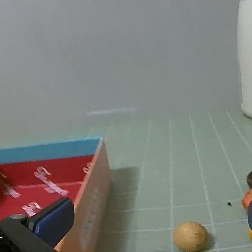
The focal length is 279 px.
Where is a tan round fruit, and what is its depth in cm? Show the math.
Location: (190, 236)
Edges: (172, 237), (207, 237)
Size in the image = 207 − 172 = 35 px
Real size ≈ 2.7 cm
Distance from the camera = focal length × real size / size in the image = 279 × 2.7 / 35 = 21.5 cm
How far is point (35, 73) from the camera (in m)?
0.586
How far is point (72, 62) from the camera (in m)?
0.575
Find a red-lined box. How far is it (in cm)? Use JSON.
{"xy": [13, 185], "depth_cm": 33.8}
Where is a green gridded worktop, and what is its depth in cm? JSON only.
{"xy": [180, 144], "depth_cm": 42.4}
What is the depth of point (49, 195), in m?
0.314
